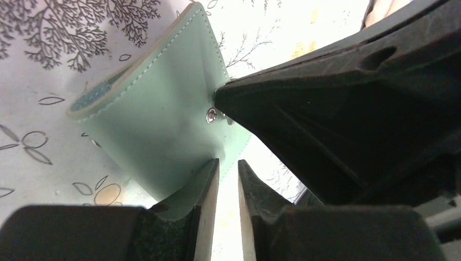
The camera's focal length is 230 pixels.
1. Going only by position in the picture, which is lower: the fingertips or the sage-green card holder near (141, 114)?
the fingertips
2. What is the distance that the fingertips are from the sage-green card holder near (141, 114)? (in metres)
0.07
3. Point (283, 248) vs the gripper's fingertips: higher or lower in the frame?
lower
